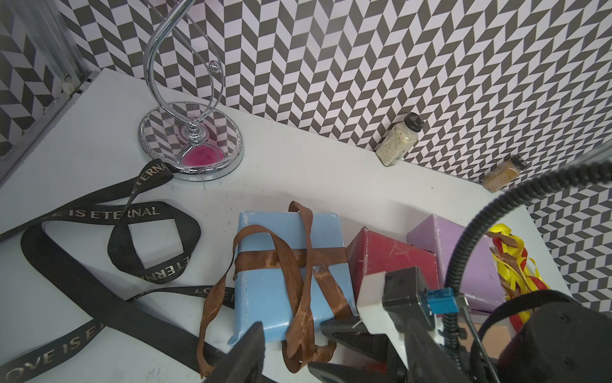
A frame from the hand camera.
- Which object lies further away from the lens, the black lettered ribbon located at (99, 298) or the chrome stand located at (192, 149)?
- The chrome stand.
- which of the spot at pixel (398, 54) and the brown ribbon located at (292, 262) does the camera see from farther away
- The spot at pixel (398, 54).
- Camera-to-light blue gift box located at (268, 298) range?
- 22.9 cm.
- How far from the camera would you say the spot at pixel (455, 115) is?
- 51.1 cm.
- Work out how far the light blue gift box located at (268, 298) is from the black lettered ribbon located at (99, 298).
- 18.9 cm.
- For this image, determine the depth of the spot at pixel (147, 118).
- 35.0 cm.
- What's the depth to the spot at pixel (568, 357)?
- 11.4 cm.
